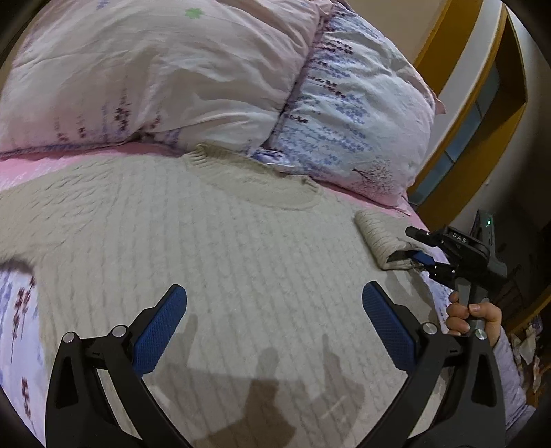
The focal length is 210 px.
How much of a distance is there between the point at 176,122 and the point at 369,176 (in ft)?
1.21

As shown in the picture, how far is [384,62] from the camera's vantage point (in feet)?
0.98

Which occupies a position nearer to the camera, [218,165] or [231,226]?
[231,226]

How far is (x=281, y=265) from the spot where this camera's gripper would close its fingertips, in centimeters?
8.2

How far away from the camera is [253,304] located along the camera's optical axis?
167 millimetres

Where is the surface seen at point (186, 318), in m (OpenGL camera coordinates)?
(-0.064, -0.069, -0.134)

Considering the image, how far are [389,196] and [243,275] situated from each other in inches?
16.83

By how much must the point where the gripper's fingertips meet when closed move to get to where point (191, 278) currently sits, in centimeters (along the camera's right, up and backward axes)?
(-6.7, -0.9, -2.8)

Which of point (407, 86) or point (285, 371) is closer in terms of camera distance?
point (285, 371)

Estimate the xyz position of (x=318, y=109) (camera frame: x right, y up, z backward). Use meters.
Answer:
(0.074, 0.194, -0.320)

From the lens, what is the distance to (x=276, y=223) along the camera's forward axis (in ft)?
0.83

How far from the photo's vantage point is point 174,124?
23.1 cm

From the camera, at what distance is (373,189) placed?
0.43 metres

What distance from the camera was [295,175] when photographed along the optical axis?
36.6 centimetres

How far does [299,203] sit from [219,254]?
0.16 m

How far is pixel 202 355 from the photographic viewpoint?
119 mm

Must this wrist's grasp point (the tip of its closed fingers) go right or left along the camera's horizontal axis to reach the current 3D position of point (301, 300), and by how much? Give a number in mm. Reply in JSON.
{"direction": "right", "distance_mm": 25}

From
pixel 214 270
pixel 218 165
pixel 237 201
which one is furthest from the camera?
pixel 218 165

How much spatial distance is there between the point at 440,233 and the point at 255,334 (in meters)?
0.26

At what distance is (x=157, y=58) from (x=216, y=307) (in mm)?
268

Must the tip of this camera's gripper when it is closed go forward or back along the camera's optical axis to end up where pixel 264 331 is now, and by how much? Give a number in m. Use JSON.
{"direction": "forward", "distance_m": 0.022}

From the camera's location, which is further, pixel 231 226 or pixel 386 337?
pixel 231 226

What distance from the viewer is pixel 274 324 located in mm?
161

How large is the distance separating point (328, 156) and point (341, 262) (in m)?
0.20

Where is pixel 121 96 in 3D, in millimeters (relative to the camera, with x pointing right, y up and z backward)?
(-184, 153, -171)

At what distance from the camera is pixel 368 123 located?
33.9 centimetres

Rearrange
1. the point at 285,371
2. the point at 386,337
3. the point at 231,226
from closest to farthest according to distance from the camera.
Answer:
the point at 386,337, the point at 285,371, the point at 231,226
